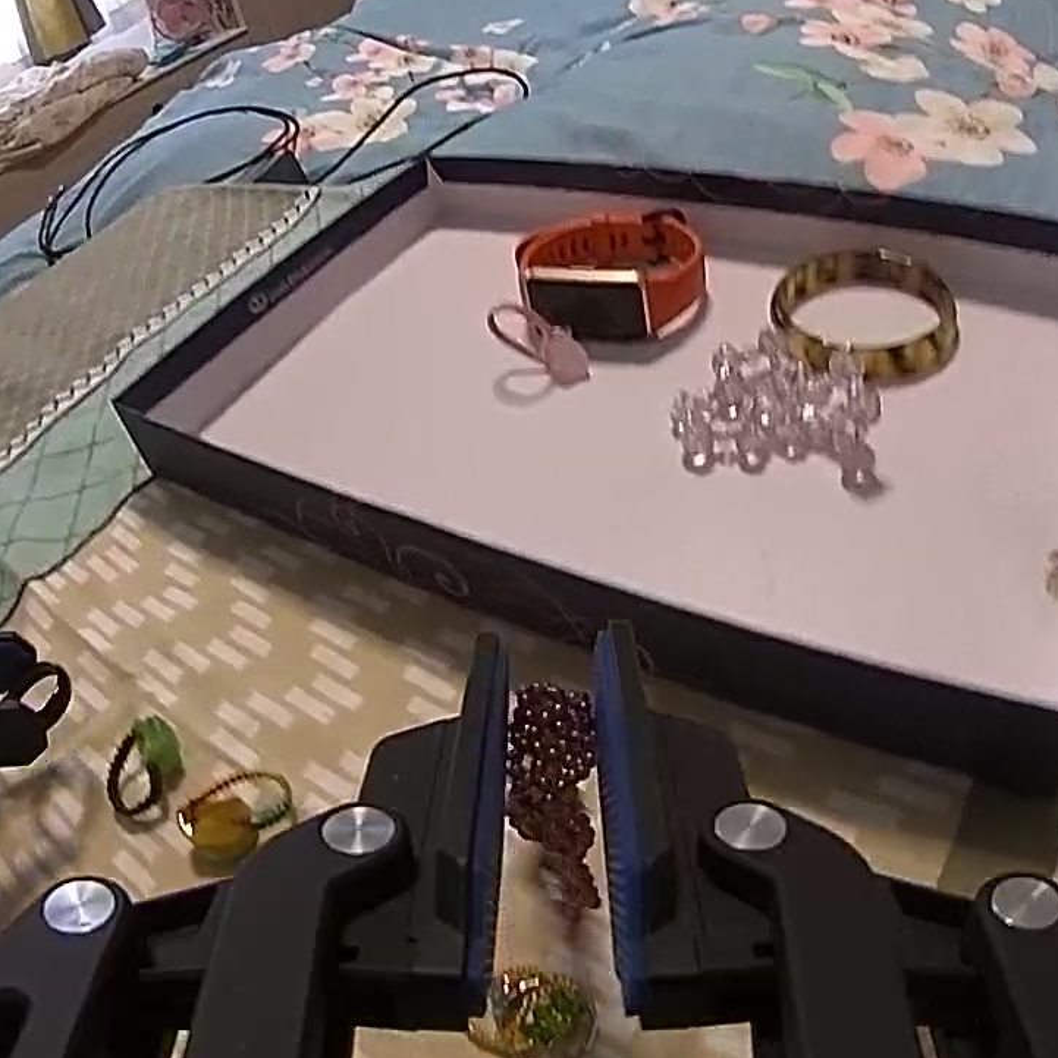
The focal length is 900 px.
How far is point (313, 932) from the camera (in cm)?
6.6
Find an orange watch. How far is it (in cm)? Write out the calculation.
Pixel: (608, 279)
Opposite edges: (521, 287), (705, 269)
Apparent span = sqrt((705 - 521)**2 + (287 - 269)**2) = 185 px
Physical span ~ 6.2 cm
Depth = focal length * physical span / apparent span = 900 * 6.2 / 185 = 30.2 cm
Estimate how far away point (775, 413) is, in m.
0.259
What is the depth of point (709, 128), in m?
0.550
